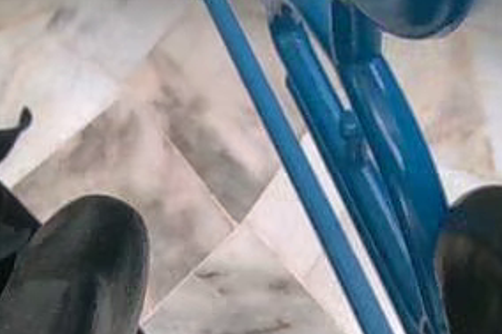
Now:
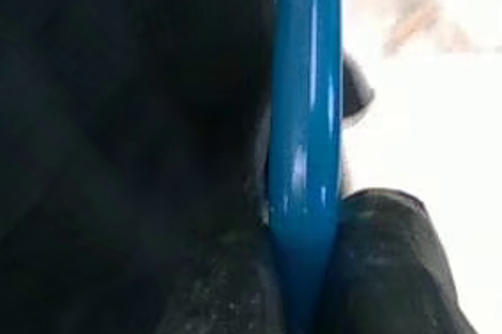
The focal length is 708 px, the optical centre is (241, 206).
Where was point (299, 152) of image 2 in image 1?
moved
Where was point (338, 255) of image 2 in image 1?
on the gripper
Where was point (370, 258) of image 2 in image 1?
on the gripper
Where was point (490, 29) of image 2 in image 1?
out of view
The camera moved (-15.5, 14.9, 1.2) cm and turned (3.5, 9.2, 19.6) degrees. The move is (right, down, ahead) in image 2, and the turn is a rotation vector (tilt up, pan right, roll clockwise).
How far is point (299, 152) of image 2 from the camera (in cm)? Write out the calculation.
Same point in image 1: it moved, so can't triangulate
Depth by eye: about 8.4 cm
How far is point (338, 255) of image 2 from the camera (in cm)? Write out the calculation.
Same point in image 1: it moves with the camera, so can't triangulate
Depth by eye: about 8.3 cm
